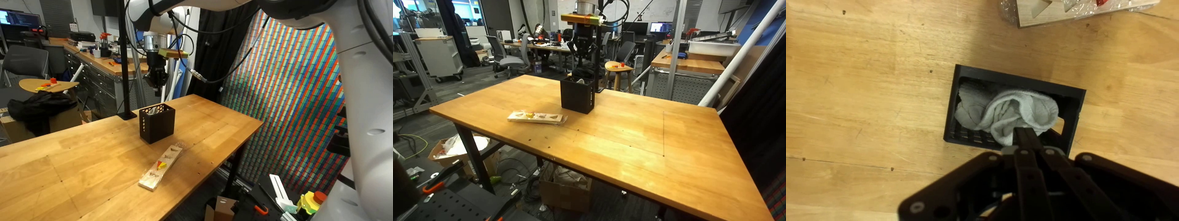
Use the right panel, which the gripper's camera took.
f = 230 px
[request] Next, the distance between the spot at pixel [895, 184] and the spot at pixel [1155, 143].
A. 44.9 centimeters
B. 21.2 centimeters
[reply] A. 44.9 centimeters
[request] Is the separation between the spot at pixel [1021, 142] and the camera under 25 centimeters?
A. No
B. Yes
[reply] B. Yes
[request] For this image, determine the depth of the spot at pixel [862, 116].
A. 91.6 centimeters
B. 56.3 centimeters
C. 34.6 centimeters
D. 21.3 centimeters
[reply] C. 34.6 centimeters
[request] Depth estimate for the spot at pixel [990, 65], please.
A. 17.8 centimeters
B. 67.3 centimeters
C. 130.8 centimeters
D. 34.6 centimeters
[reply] D. 34.6 centimeters
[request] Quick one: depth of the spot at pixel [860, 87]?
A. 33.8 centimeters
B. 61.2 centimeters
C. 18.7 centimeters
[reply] A. 33.8 centimeters
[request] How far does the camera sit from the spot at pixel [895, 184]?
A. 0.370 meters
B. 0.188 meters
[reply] A. 0.370 meters
